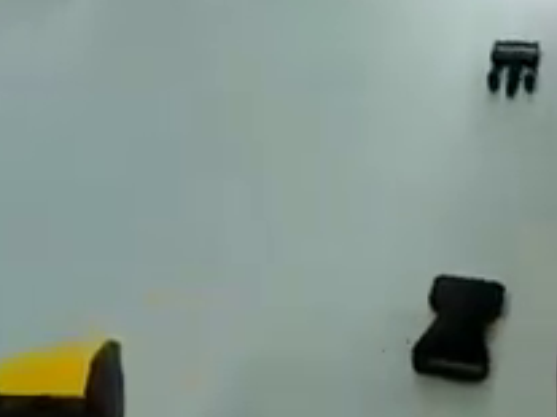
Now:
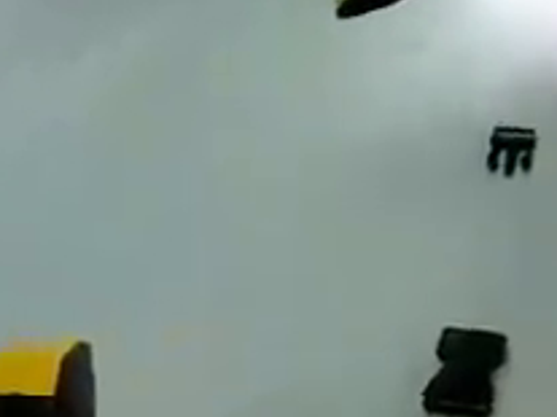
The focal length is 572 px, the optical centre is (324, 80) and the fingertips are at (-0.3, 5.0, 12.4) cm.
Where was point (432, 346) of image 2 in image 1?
[425, 294]
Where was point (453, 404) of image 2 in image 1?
[447, 364]
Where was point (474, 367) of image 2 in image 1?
[469, 320]
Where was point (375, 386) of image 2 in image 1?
[368, 342]
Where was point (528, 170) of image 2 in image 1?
[532, 91]
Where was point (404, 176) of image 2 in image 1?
[403, 105]
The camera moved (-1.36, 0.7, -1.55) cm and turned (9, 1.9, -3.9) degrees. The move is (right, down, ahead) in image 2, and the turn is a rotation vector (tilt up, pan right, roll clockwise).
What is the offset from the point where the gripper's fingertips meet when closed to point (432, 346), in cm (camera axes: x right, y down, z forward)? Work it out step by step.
Match in image 1: (425, 294)
Lens distortion: too large to triangulate
Estimated depth ≈ 16.1 cm
Right of the camera ≈ 3.4 cm
Down from the camera ≈ 8.2 cm
From the fingertips = (right, down, depth) − fingertips = (3.4, 8.2, 16.1) − (-0.3, 5.0, 12.4) = (3.7, 3.2, 3.7) cm
Between the fingers? no
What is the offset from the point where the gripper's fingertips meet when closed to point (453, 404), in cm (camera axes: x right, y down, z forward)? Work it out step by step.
Match in image 1: (447, 364)
Lens distortion: too large to triangulate
Estimated depth ≈ 13.5 cm
Right of the camera ≈ 3.5 cm
Down from the camera ≈ 8.8 cm
From the fingertips = (right, down, depth) − fingertips = (3.5, 8.8, 13.5) − (-0.3, 5.0, 12.4) = (3.8, 3.8, 1.1) cm
Between the fingers? no
